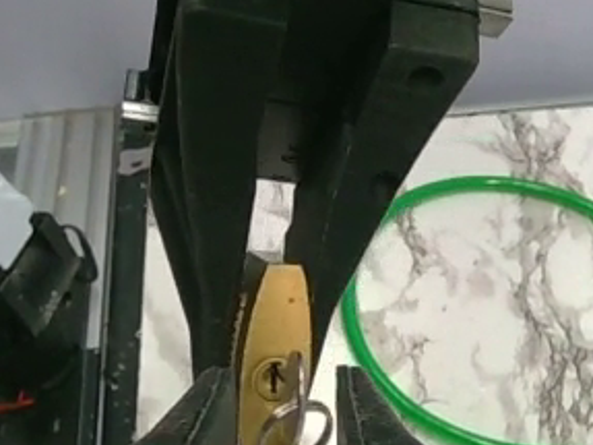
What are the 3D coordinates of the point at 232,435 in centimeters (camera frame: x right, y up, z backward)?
(-1.1, -3.7, -14.0)

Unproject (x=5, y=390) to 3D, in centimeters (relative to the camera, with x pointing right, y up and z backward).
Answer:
(-21.3, -12.3, -59.1)

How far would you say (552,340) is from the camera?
0.610m

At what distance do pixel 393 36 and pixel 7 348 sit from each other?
44.2cm

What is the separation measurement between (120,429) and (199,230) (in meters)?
0.426

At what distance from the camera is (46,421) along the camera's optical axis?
0.580 m

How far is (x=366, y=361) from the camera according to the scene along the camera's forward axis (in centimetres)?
59.9

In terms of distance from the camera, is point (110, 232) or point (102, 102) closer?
point (110, 232)

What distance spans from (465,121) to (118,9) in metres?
0.334

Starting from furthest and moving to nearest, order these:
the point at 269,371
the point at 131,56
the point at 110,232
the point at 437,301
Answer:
1. the point at 131,56
2. the point at 110,232
3. the point at 437,301
4. the point at 269,371

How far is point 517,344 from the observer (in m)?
0.611

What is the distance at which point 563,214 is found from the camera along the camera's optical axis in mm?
695

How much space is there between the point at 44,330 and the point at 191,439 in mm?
477

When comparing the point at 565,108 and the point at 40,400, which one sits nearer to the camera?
the point at 40,400

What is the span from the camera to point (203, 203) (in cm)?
19.7

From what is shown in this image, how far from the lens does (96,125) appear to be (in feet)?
2.633

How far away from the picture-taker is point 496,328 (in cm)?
62.2

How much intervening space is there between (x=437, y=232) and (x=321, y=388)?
178 millimetres

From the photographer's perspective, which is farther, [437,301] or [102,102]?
[102,102]

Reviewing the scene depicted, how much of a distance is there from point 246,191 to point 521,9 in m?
0.637

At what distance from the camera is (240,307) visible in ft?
0.692

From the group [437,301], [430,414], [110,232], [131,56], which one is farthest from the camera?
[131,56]

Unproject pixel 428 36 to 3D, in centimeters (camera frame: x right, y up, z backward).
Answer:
(2.8, 3.9, -17.4)
